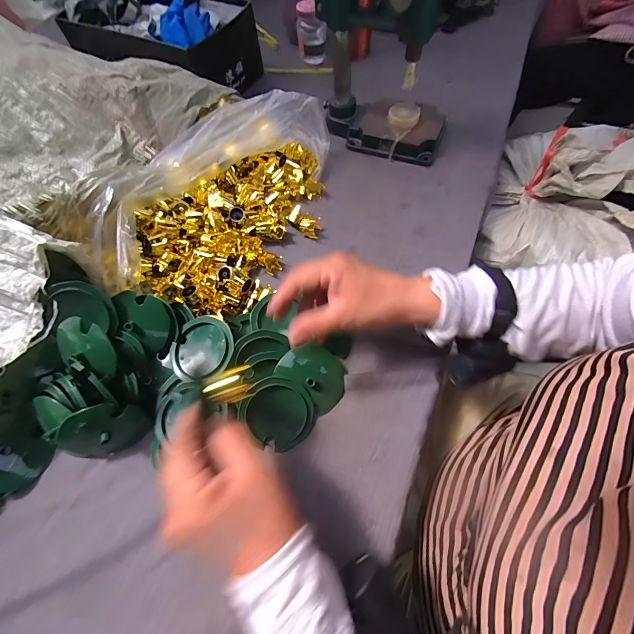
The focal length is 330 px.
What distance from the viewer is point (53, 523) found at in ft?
1.056

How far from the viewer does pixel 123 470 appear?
0.345 meters

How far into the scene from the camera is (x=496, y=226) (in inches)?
20.55

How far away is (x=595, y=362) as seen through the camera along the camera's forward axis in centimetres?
25.2

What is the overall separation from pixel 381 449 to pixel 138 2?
930 millimetres

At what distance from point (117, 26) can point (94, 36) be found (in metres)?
0.060

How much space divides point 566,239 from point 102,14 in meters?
0.959

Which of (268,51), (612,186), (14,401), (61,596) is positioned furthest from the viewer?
(268,51)

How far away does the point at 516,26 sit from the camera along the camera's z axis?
70.9 centimetres

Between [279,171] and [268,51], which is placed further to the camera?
[268,51]

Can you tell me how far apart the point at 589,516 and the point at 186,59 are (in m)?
0.758

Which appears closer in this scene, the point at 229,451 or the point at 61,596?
the point at 229,451

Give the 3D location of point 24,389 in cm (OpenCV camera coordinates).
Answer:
(-32.3, 8.0, 36.1)

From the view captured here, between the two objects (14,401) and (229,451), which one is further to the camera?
(14,401)

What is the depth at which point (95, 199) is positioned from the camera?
0.380 m

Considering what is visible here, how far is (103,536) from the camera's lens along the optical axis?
314 millimetres

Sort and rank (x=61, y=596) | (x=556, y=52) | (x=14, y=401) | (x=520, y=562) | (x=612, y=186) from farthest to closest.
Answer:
1. (x=556, y=52)
2. (x=612, y=186)
3. (x=14, y=401)
4. (x=61, y=596)
5. (x=520, y=562)

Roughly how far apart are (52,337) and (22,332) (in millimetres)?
26

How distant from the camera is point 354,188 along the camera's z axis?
1.744ft

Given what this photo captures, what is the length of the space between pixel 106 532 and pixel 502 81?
3.014 ft

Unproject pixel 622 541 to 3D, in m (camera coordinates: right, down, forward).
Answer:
(0.165, 0.121, 0.176)

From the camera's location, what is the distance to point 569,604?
0.573 feet

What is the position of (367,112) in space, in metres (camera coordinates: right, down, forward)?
(0.090, -0.366, 0.585)
